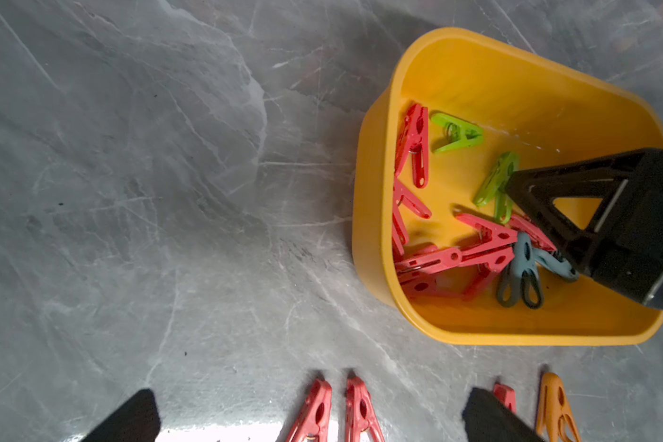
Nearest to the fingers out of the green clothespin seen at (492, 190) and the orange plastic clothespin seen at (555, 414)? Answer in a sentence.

I'd say the green clothespin.

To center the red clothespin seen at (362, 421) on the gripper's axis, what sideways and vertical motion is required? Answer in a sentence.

The offset is 2.9 cm to the right and 11.2 cm down.

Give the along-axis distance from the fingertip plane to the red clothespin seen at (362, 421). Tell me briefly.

6.7 cm along the approach axis.

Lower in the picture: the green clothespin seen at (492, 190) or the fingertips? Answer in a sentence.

The fingertips are lower in the picture.

